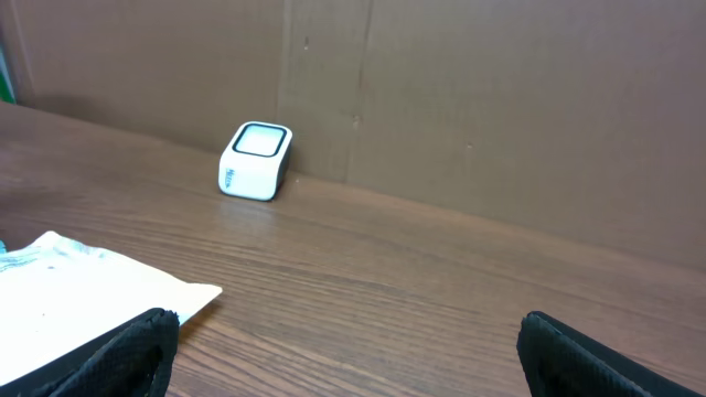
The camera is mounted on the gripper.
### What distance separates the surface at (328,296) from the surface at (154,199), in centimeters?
Best guess: 30.6 cm.

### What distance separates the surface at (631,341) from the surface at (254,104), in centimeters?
Best guess: 64.1 cm.

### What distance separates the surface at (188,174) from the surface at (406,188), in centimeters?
Best guess: 37.3 cm.

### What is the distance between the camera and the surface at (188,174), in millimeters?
Approximately 599 mm.

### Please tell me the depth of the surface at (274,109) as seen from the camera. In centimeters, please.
It's about 64.9 cm away.

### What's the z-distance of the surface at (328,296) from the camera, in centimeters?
Estimated at 37.9 cm.

